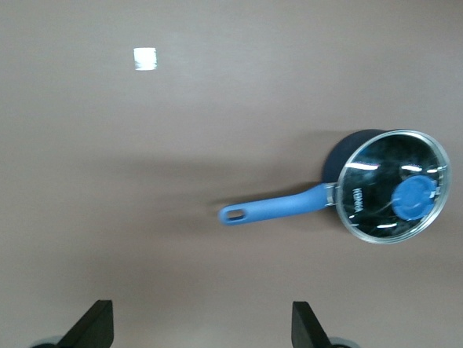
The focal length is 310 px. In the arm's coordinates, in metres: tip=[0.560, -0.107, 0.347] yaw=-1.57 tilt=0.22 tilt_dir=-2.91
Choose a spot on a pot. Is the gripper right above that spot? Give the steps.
Pot: at (389, 188)
Spot straight below the gripper: (204, 165)
Gap right in the image ~ 0.262 m
Gap up in the image ~ -0.020 m
Image right, in the arm's axes = (cos(yaw), sin(yaw)) = (cos(-1.57), sin(-1.57)) = (0.001, -1.000)
Image up, in the arm's axes = (-sin(yaw), cos(yaw)) = (1.000, 0.001)
Move = gap right * image right + gap up * image up = 0.262 * (0.001, -1.000) + (-0.020) * (1.000, 0.001) = (-0.020, -0.262) m
Target = tip + move = (0.560, -0.107) + (-0.020, -0.262) = (0.540, -0.369) m
Distance to move = sqrt((-0.020)**2 + (-0.262)**2) = 0.263 m
Lined up (within 0.02 m)? 0.263 >= 0.02, so no
